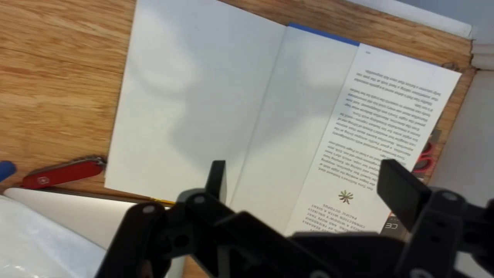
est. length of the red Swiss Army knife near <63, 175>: 10.7cm
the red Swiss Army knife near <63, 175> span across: 2.4cm
